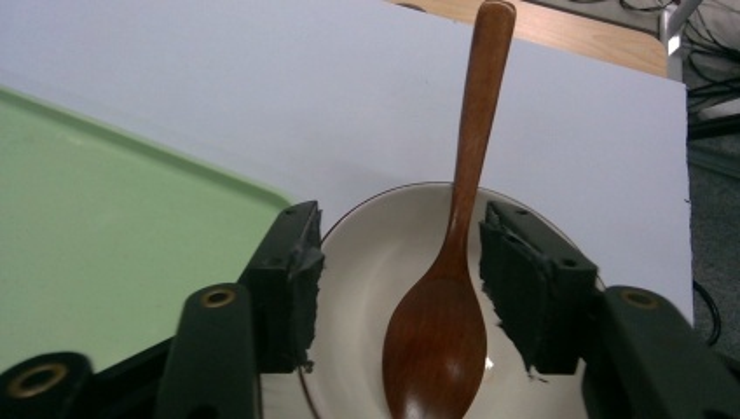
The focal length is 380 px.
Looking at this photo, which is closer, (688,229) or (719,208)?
(688,229)

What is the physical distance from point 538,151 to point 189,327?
261 millimetres

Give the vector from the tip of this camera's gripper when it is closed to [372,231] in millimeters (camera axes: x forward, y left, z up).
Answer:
(49, 7, -1)

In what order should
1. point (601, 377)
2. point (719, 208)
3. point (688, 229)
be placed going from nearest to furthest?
point (601, 377) → point (688, 229) → point (719, 208)

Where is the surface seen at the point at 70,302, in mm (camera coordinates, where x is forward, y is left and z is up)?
(197, 156, -48)

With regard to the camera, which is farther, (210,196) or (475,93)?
(210,196)

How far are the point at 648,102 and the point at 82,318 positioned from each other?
407 mm

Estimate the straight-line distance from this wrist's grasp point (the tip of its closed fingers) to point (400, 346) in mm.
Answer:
57

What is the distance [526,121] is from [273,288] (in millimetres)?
260

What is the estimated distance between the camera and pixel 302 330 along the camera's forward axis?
0.260 feet

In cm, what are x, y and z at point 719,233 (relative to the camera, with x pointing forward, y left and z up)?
(97.5, -91.1, -5.8)

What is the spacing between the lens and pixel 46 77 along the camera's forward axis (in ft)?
0.929

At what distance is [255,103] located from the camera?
278mm

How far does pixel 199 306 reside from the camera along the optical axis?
0.067 metres

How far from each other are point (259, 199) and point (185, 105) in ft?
0.349

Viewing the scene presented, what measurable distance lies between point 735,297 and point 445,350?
3.714 ft

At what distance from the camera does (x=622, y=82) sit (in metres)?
0.305

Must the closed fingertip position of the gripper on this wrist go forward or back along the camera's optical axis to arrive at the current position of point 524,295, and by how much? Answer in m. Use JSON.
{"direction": "back", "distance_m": 0.029}

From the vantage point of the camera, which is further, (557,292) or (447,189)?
(447,189)

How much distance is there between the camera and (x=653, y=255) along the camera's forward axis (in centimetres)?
22.9

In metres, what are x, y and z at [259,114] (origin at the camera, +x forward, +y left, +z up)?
(0.273, 0.079, 0.069)

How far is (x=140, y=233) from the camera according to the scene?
218mm

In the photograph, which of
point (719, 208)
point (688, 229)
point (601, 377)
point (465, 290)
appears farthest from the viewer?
point (719, 208)

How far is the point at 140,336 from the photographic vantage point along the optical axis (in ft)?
0.623

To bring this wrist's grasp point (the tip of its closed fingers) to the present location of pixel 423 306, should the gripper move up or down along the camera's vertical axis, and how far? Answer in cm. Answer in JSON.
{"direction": "down", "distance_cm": 3.0}

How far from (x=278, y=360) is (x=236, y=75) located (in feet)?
0.879

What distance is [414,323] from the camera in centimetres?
15.0
